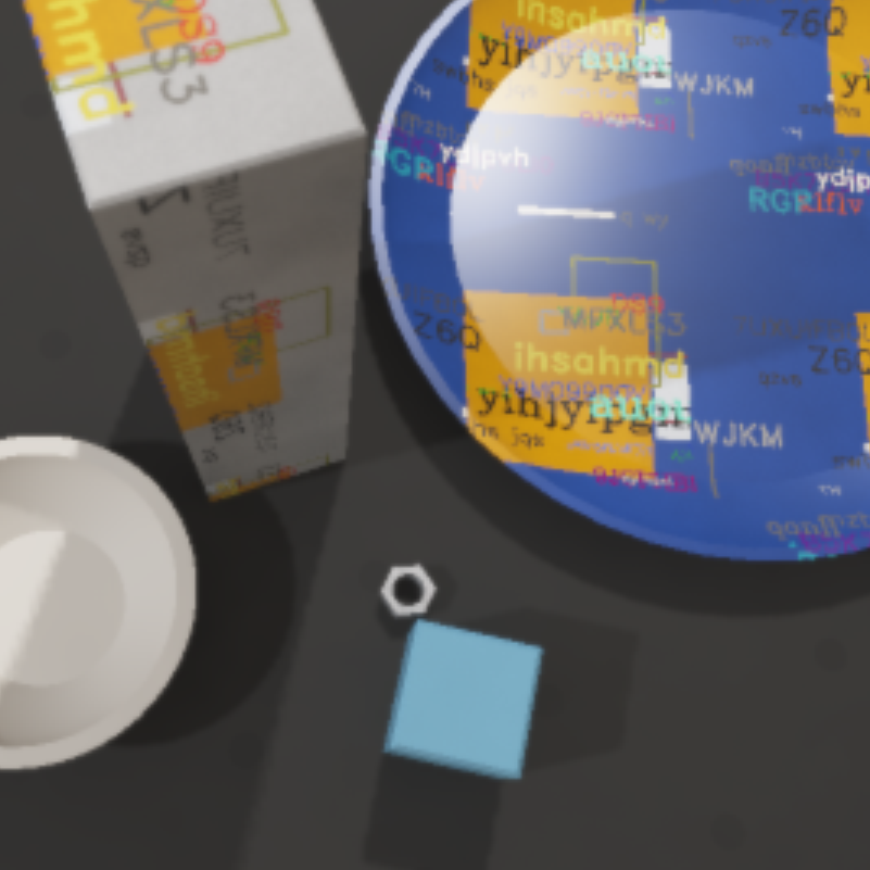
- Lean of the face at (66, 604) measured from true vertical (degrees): 90 degrees
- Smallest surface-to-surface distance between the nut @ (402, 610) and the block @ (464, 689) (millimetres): 5 millimeters
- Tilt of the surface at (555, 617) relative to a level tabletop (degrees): 0 degrees
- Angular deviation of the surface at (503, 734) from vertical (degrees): 89 degrees
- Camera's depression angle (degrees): 70 degrees
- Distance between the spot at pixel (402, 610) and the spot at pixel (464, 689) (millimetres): 36 millimeters
